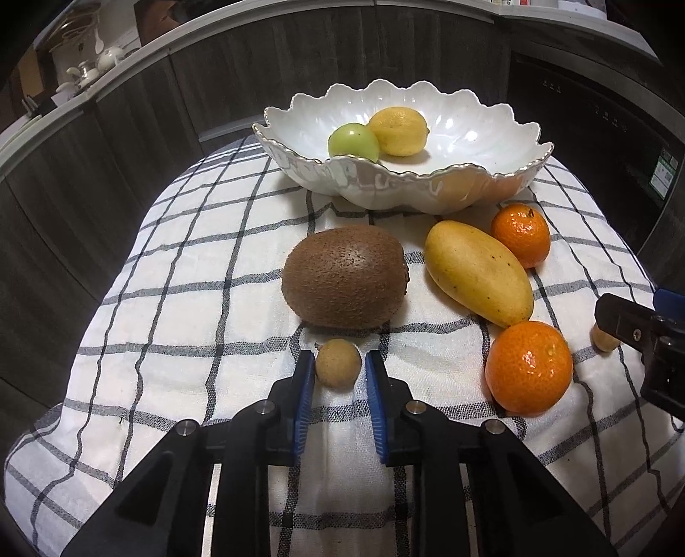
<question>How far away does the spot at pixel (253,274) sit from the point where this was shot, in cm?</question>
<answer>17.9 centimetres</answer>
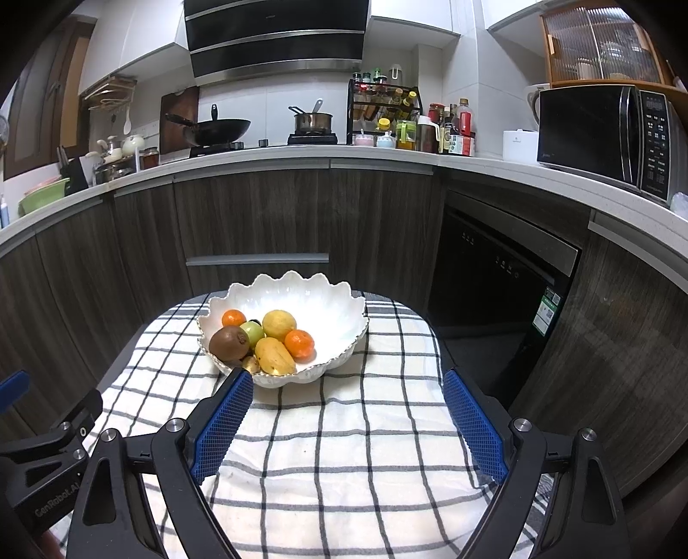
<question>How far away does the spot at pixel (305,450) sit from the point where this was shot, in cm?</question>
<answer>28.3 centimetres</answer>
